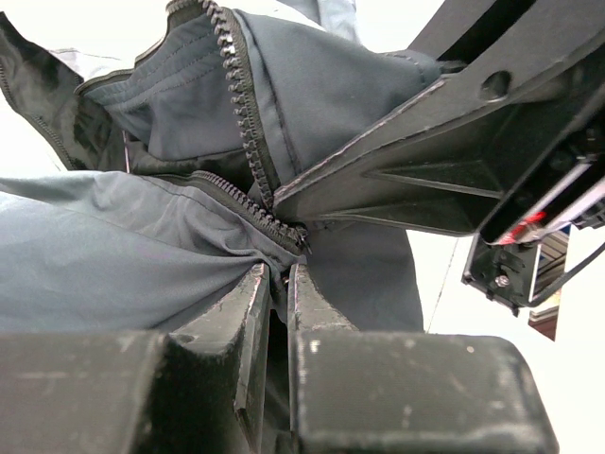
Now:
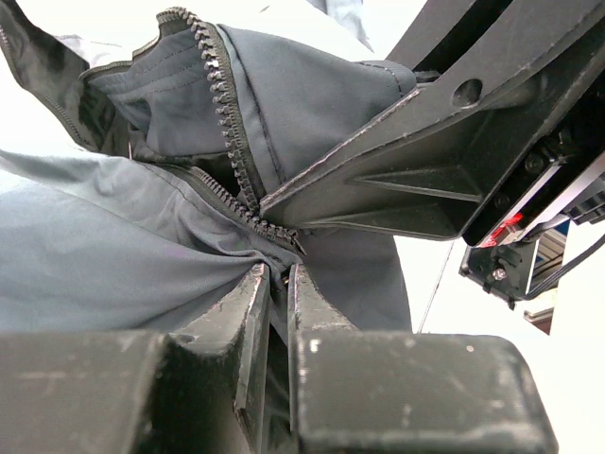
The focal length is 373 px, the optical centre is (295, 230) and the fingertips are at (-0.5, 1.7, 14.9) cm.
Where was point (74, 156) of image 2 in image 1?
[69, 175]
